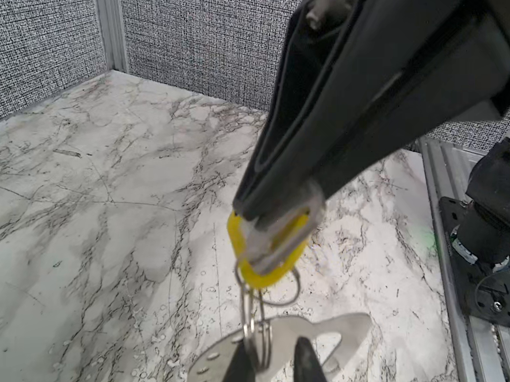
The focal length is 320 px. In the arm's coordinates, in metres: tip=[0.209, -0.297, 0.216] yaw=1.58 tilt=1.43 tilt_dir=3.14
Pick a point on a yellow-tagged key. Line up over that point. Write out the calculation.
Yellow-tagged key: pixel (269, 275)
Going straight down, the gripper lands at: (269, 358)
Offset right in the image: about -0.004 m
Offset up in the image: about 0.003 m
Image right, in the arm's axes = (cos(yaw), sin(yaw)) = (cos(1.58), sin(1.58)) = (-0.009, 1.000)
Image up, in the arm's axes = (-sin(yaw), cos(yaw)) = (-1.000, -0.009)
Move = offset right * image right + offset up * image up = -0.004 * (-0.009, 1.000) + 0.003 * (-1.000, -0.009) = (-0.003, -0.004) m
Goal = tip + move = (0.209, -0.297) + (-0.003, -0.004) = (0.206, -0.301) m
Distance to move = sqrt((-0.003)^2 + (-0.004)^2) = 0.005 m
Lined up to begin with (within 0.02 m)? 0.005 < 0.02, so yes
